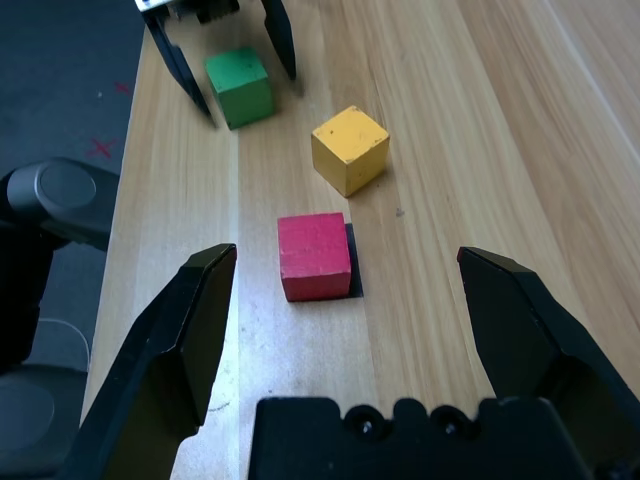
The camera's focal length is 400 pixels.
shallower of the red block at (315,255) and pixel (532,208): red block at (315,255)
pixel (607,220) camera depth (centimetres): 26.6
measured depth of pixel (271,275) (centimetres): 26.3
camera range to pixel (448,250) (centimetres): 26.3
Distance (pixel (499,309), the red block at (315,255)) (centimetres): 13.4
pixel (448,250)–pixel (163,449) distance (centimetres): 22.3
